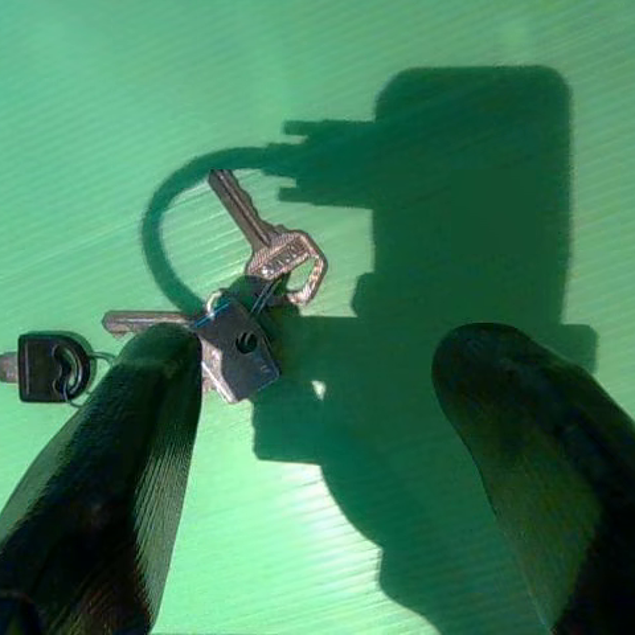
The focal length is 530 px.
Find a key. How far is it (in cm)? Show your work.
Pixel: (50, 364)
Edges: (25, 334), (25, 401)
Apparent span = 401 − 334 = 67 px
True span ≈ 1.9 cm
Depth = focal length × true span ÷ apparent span = 530 × 1.9 ÷ 67 = 15.0 cm
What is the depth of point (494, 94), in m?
0.128
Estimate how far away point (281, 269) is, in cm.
13.7
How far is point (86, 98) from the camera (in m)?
0.146
